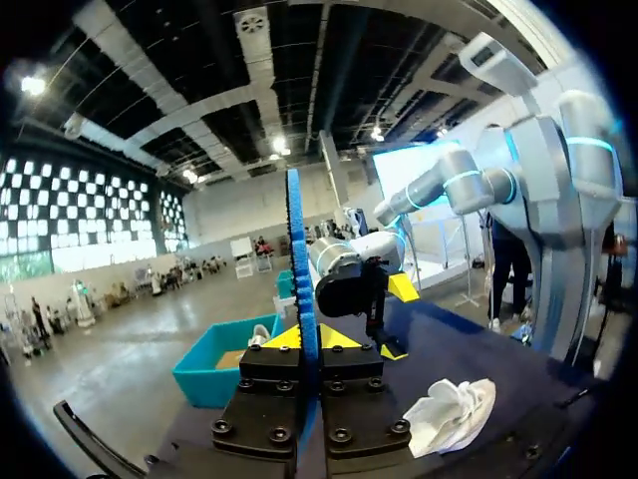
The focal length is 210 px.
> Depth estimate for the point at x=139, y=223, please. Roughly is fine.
Depth: 565 cm.
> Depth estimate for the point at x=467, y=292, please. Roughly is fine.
Depth: 216 cm.
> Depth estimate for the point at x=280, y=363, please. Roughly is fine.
Depth: 7 cm.
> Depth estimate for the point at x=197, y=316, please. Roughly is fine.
Depth: 366 cm.
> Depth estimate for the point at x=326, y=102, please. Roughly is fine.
Depth: 505 cm.
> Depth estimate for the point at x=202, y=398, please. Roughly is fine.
Depth: 41 cm.
